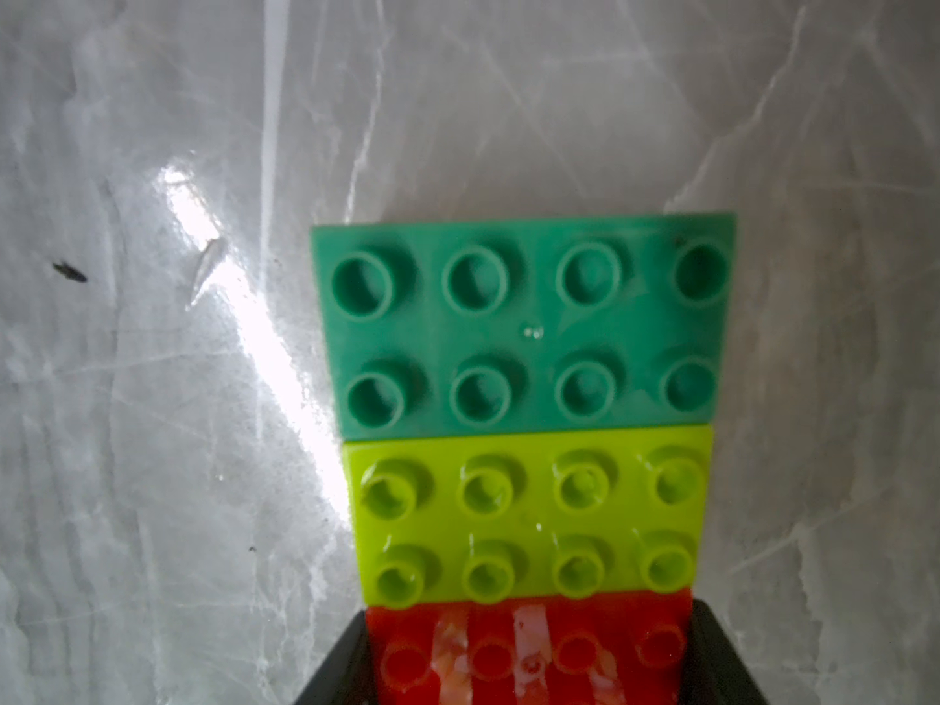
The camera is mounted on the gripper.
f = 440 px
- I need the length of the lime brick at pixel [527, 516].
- 5.9 centimeters
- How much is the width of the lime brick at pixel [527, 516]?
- 2.9 centimeters
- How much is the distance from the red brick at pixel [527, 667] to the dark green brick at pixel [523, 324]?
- 6.0 centimeters
